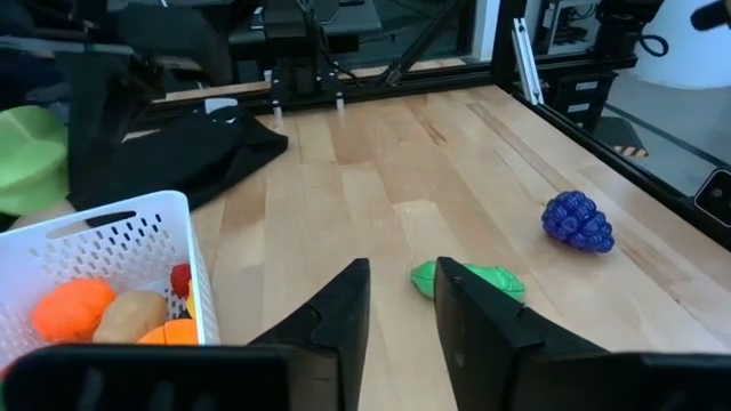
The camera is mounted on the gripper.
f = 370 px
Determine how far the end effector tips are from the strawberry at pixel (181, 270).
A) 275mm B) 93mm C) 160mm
A
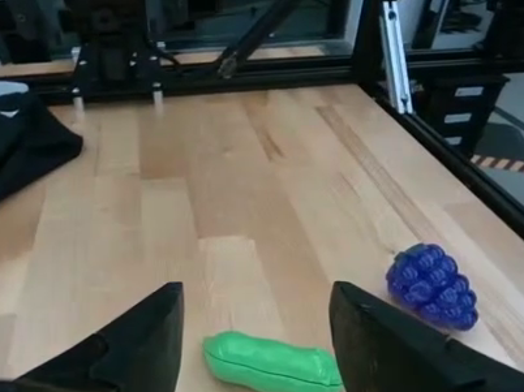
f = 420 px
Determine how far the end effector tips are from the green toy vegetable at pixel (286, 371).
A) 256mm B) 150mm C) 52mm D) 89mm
B
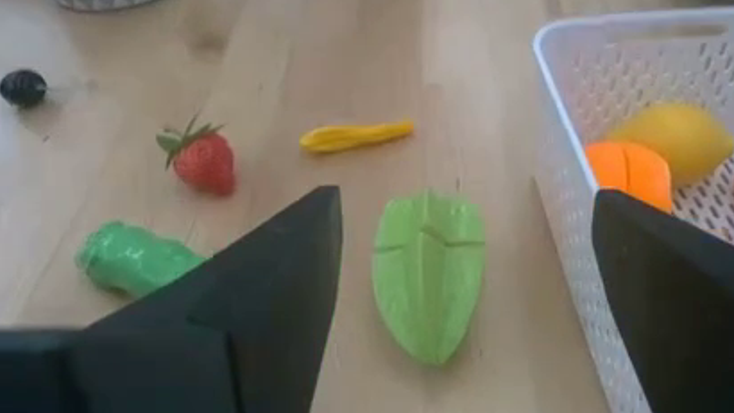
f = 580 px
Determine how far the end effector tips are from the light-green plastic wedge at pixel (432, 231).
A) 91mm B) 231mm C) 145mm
C
